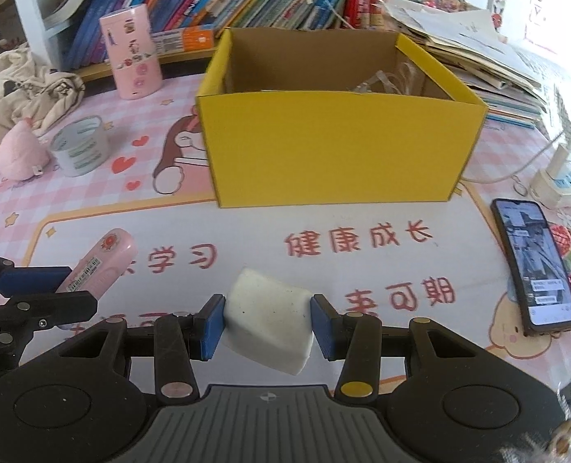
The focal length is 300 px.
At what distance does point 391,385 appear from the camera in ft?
0.594

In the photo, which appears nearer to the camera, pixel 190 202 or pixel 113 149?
pixel 190 202

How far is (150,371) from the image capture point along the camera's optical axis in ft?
0.610

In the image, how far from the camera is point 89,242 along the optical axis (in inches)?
10.33

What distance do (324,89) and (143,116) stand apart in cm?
27.6

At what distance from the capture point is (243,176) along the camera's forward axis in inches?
10.15

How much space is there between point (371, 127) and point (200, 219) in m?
0.173

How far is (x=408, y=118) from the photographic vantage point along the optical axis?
21.6 centimetres

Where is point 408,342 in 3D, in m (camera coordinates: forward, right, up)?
(0.082, 0.037, -0.033)

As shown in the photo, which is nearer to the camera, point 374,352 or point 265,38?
point 374,352

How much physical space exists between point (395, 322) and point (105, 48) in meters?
0.713

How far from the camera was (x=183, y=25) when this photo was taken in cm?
49.3

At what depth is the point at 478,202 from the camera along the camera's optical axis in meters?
0.300

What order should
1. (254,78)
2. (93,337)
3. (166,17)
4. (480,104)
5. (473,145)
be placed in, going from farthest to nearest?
(166,17)
(254,78)
(473,145)
(480,104)
(93,337)

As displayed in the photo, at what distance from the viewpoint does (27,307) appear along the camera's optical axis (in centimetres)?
10.2

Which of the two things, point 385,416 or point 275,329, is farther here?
point 275,329

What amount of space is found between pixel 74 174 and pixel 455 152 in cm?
43.4

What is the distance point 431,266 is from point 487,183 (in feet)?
0.558

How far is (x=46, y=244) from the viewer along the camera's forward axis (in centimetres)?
25.8

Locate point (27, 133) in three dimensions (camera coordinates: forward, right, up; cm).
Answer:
(29.8, -35.8, 13.9)

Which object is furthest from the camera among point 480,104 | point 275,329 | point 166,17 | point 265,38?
point 166,17

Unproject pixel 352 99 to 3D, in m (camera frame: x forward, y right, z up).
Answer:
(0.203, 0.049, 0.094)

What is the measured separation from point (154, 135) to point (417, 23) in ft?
1.414
